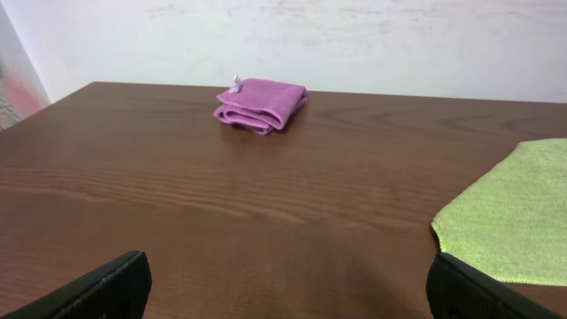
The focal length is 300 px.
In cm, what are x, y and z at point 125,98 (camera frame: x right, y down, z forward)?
(-31.6, -12.2, 60.7)

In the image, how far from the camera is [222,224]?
322 millimetres

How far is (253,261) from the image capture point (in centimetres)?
28.4

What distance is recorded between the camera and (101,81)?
0.73m

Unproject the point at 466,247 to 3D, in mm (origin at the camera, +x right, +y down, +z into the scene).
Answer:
(177, 85, 288)

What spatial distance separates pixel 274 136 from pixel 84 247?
0.910ft

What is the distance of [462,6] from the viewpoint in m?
0.51

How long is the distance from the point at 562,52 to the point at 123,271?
716 millimetres

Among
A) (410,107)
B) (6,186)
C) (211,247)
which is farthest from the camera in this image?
(410,107)

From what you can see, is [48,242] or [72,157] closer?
[48,242]

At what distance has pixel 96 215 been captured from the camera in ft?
1.11

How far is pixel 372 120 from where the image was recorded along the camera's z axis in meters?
0.50

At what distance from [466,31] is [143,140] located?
1.896 feet

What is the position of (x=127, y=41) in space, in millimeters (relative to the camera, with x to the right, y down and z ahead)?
(-343, -259, 665)

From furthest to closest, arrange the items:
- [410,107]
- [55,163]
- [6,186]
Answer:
[410,107] > [55,163] > [6,186]

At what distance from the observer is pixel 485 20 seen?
51.2cm

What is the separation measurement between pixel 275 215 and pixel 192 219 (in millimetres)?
90

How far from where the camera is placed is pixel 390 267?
274 millimetres

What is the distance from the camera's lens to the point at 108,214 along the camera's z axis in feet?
1.11

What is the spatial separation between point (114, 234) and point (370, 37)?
52.0cm

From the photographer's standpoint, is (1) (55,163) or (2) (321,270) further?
(1) (55,163)

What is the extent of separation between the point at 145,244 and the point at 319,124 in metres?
0.31

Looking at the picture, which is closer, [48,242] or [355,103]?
[48,242]
